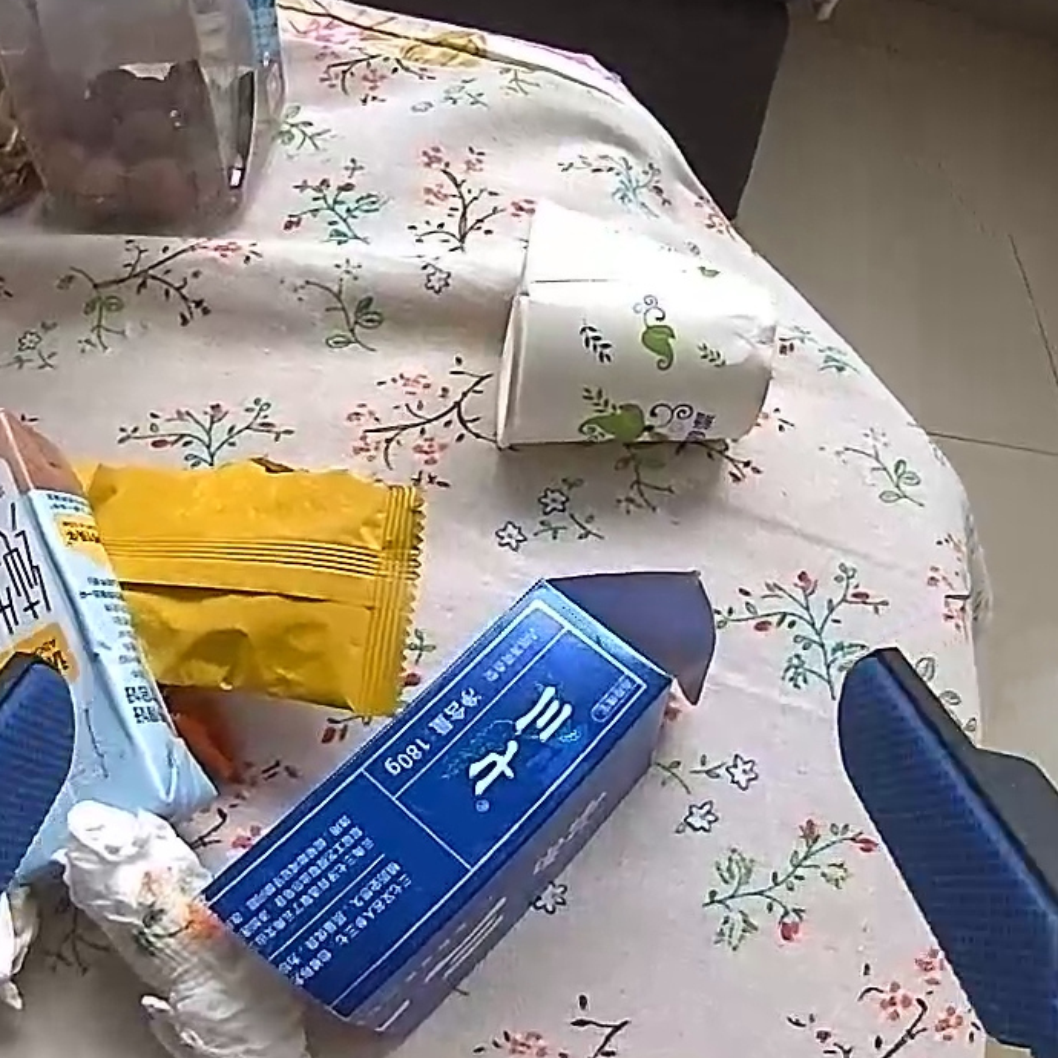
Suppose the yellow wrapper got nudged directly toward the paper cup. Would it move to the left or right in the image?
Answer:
right
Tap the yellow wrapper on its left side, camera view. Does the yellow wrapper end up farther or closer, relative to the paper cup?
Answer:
closer
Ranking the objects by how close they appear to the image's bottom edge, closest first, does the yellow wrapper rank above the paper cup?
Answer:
yes
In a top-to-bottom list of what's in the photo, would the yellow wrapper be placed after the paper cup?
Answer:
yes
